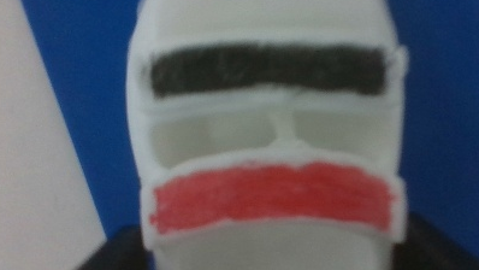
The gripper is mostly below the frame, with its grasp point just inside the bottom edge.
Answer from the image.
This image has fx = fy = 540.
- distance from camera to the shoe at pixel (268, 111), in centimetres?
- about 9.8 centimetres
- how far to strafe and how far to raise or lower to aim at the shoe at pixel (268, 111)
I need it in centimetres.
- left by 0.2 centimetres, up by 3.8 centimetres
